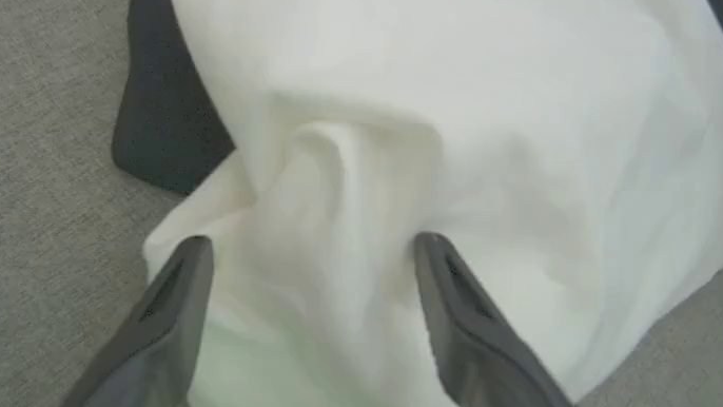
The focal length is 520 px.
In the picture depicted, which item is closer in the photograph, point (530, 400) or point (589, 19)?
point (530, 400)

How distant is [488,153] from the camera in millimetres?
127

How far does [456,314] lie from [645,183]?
12.1 centimetres

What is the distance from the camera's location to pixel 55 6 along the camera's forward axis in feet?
0.528

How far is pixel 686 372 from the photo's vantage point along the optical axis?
0.723ft

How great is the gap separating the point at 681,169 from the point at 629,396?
87 mm

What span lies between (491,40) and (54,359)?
0.149m

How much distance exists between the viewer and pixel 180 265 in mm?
96

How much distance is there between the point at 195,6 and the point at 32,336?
3.93 inches

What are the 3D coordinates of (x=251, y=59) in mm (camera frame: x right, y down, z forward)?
(-27, -36, 126)

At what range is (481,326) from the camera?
0.287ft

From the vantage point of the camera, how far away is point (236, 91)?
4.94 inches

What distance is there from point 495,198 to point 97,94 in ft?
0.408

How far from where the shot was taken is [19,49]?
152 mm

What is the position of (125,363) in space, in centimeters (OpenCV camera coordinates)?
(-3.5, 2.4, 7.3)

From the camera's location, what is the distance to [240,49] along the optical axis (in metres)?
0.127

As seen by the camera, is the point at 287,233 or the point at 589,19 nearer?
the point at 287,233

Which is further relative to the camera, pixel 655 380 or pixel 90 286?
pixel 655 380

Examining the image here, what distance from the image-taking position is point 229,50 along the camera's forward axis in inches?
4.98

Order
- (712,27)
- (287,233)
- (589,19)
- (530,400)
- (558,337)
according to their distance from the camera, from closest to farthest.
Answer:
(530,400) → (287,233) → (558,337) → (589,19) → (712,27)

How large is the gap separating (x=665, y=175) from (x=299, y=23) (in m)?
0.139

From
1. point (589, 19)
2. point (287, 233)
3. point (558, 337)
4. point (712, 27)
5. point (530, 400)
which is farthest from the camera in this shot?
point (712, 27)

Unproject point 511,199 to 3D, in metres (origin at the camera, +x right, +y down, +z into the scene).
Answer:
(0.037, -0.001, 0.133)
